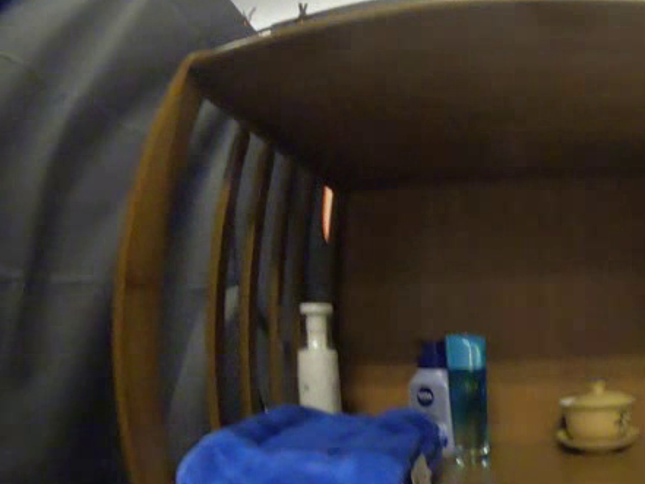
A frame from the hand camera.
What distance separates the saucer near (597,445) from the camera, in centimeters? 37.7cm
What margin of depth does the white pump bottle near (319,361) have over the folded blue towel near (304,467), in centimeters? 22.4cm
Tell me the distance from the viewpoint to the spot at (272,285). Report lengths in centimeters. 51.3cm
What depth does the camera see the spot at (220,179) at, in centimeters? 136.4cm
